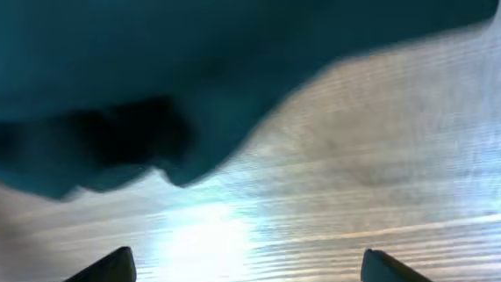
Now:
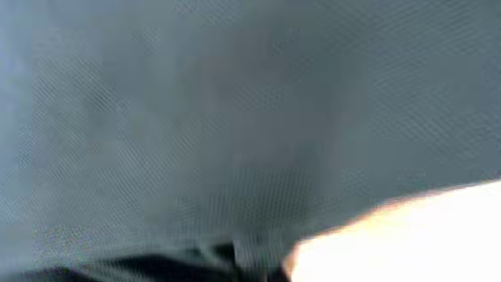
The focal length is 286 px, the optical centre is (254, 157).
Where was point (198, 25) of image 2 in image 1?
out of view
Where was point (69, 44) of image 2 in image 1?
out of view
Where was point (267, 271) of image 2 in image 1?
on the gripper
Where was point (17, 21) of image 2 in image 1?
out of view
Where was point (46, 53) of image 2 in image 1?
out of view
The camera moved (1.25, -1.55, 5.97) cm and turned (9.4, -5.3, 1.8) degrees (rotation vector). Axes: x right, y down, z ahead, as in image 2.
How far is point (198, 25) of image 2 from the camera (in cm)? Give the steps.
Same point in image 1: out of view, so can't triangulate
Estimated depth ≈ 10.3 cm
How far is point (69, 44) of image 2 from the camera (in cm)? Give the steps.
Same point in image 1: out of view, so can't triangulate
Estimated depth ≈ 12.4 cm
